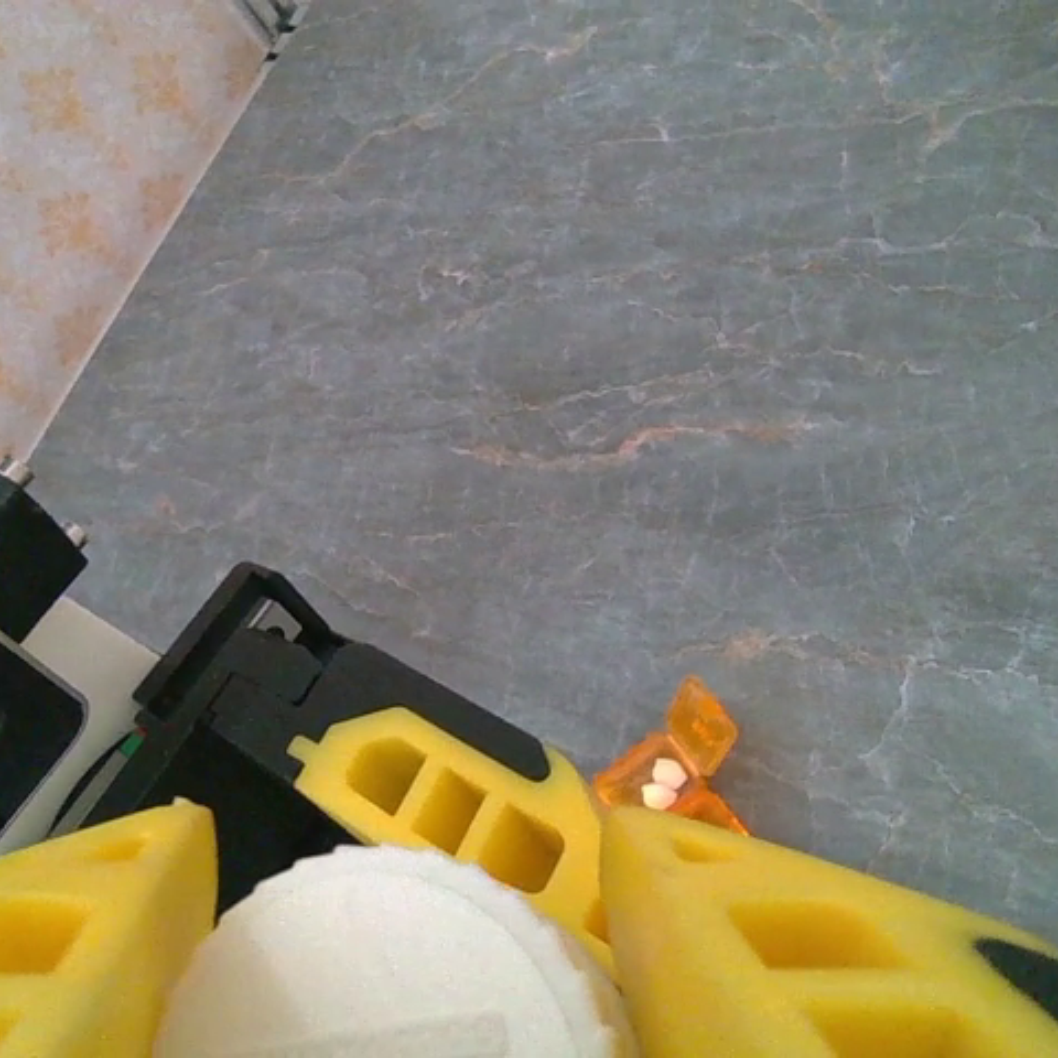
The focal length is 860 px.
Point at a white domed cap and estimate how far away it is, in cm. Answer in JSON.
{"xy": [366, 953], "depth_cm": 7.4}
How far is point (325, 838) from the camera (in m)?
0.160
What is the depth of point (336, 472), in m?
0.514
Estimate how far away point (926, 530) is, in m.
0.347
